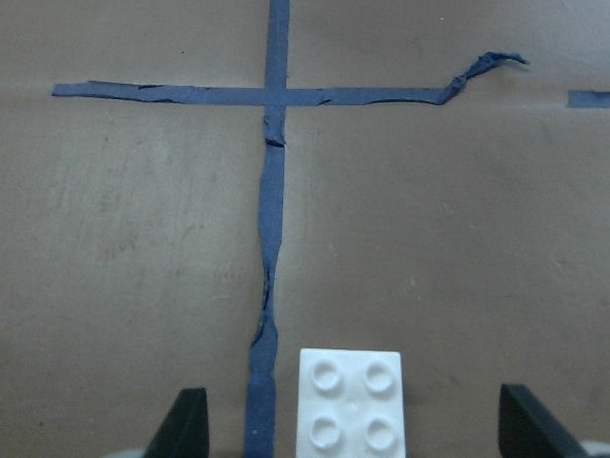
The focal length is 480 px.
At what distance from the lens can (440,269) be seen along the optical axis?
182 millimetres

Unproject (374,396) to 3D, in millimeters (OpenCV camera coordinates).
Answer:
(21, 51, 144)

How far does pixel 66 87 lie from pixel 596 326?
24.5 centimetres

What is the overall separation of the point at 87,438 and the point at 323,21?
208 mm

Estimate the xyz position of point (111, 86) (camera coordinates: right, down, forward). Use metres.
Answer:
(-0.090, -0.066, 0.223)

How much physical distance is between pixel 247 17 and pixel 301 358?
177mm

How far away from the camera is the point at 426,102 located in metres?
0.216

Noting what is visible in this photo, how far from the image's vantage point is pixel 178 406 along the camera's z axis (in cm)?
13.3

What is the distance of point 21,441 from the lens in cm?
15.9

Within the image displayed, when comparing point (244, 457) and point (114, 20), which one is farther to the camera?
point (114, 20)

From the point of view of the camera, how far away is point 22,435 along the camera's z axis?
16.0 centimetres

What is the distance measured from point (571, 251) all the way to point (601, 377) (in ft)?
0.156

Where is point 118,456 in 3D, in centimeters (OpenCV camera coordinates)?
(-6.0, 7.4, 15.7)

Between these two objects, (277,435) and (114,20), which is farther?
(114,20)

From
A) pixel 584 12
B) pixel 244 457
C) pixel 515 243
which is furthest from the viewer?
pixel 584 12

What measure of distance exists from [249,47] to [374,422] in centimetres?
17.9

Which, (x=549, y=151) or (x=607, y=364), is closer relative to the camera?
(x=607, y=364)

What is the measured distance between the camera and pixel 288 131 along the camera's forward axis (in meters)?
0.211

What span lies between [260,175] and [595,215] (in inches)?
5.44

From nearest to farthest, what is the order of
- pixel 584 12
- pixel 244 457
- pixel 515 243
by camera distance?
pixel 244 457 → pixel 515 243 → pixel 584 12

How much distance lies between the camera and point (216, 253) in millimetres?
187

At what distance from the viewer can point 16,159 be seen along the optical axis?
207 millimetres

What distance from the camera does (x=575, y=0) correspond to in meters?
0.244
